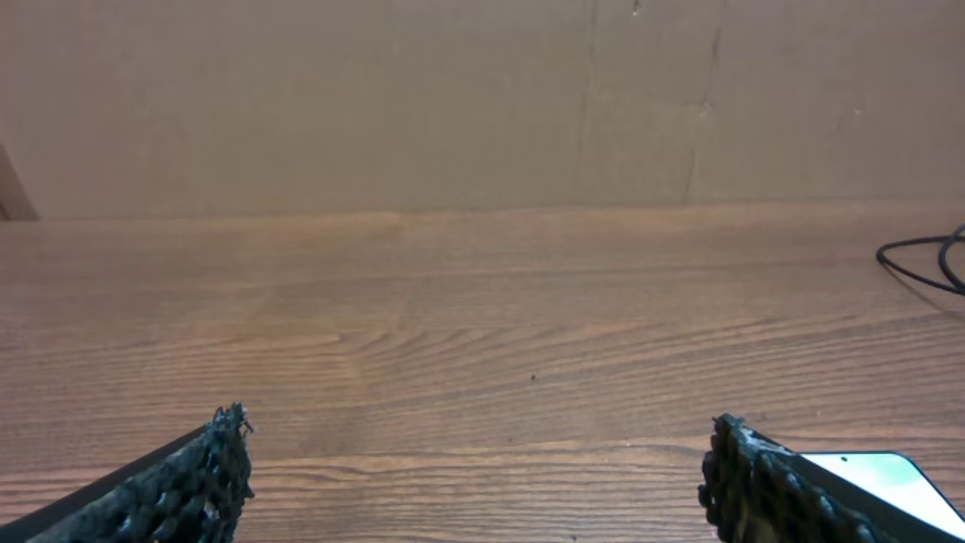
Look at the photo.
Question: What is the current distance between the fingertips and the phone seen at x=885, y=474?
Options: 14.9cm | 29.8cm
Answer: 29.8cm

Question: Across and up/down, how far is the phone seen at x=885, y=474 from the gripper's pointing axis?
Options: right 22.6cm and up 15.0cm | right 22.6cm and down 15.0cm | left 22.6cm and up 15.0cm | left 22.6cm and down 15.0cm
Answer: right 22.6cm and down 15.0cm

